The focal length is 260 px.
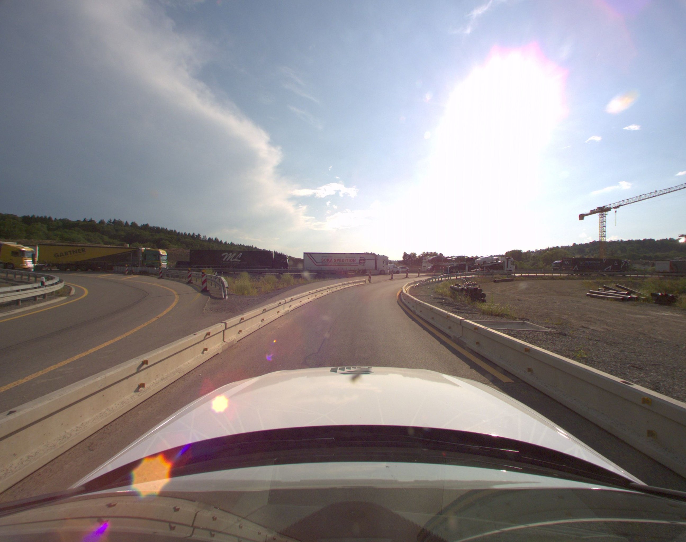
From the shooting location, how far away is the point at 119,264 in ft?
136

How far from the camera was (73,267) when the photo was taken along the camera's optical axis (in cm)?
4027

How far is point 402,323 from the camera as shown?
7413 mm

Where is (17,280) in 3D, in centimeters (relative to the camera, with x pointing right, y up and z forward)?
(-3387, -117, 2632)

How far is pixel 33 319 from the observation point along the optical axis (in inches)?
343

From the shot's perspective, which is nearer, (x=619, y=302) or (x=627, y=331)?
(x=627, y=331)

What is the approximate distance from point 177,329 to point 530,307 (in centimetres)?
1544

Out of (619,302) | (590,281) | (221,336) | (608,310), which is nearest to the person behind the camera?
(221,336)

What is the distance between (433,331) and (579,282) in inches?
1973

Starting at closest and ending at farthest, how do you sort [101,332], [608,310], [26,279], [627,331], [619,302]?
[101,332], [627,331], [608,310], [619,302], [26,279]

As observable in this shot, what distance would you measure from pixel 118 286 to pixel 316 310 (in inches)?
898

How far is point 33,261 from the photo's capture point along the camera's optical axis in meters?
40.4

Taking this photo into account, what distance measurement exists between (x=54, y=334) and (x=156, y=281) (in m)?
25.0

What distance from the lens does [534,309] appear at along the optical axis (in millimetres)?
12516

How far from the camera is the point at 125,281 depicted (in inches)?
1104

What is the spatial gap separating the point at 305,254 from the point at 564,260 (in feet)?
199

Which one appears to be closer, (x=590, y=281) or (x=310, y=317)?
(x=310, y=317)

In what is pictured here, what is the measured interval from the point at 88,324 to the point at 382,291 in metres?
16.1

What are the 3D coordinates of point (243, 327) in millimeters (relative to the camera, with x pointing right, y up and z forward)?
(-2400, -1318, 5928)

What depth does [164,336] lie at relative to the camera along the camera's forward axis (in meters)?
5.98

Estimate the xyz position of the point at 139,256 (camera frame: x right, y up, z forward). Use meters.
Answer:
(-30.32, 1.88, 37.44)

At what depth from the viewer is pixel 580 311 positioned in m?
11.7

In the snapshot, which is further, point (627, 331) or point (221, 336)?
point (627, 331)
